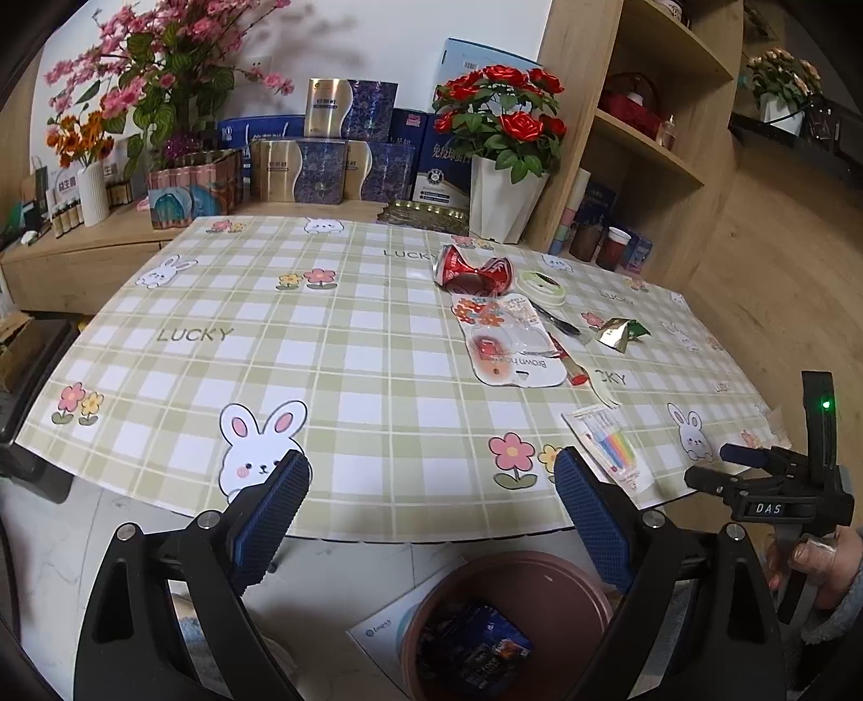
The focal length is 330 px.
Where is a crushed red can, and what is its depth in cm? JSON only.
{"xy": [453, 273], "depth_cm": 40.3}
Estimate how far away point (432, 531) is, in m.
0.202
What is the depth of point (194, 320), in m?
0.302
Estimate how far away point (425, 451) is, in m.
0.251
